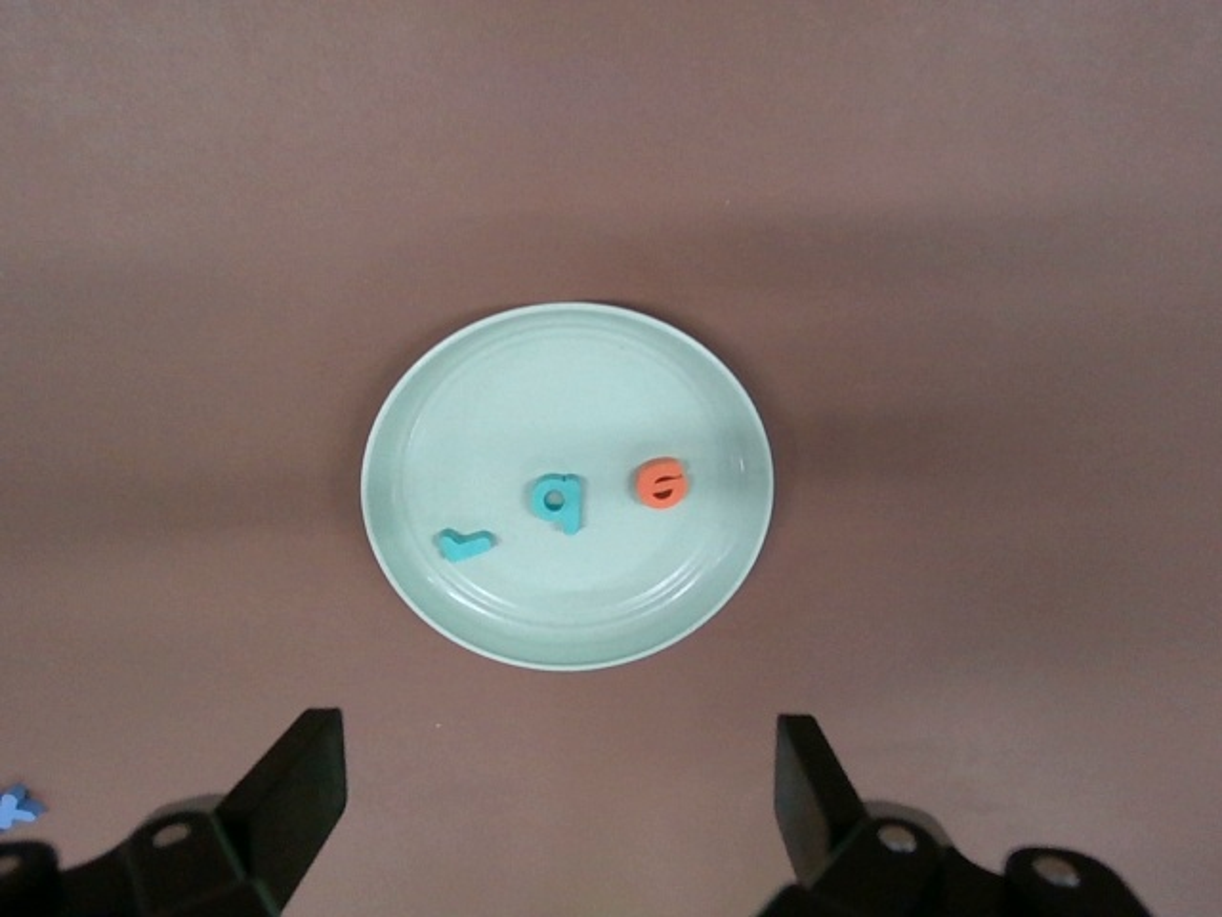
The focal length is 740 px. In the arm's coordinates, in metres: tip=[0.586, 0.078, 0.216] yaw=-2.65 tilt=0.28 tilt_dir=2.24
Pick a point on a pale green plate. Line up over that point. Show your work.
Pale green plate: at (583, 390)
Going straight down, the gripper lands at: (566, 416)
Offset right in the image ≈ 0.008 m
Offset up in the image ≈ 0.013 m
Image right, in the arm's axes = (cos(yaw), sin(yaw)) = (cos(-2.65), sin(-2.65)) = (-0.882, -0.472)
Image up, in the arm's axes = (-sin(yaw), cos(yaw)) = (0.472, -0.882)
Move = offset right * image right + offset up * image up = 0.008 * (-0.882, -0.472) + 0.013 * (0.472, -0.882) = (-0.001, -0.015) m
Goal = tip + move = (0.586, 0.078) + (-0.001, -0.015) = (0.585, 0.063) m
Length of the move = sqrt((-0.001)^2 + (-0.015)^2) = 0.015 m
Lined up to begin with (within 0.02 m)? 0.015 < 0.02, so yes
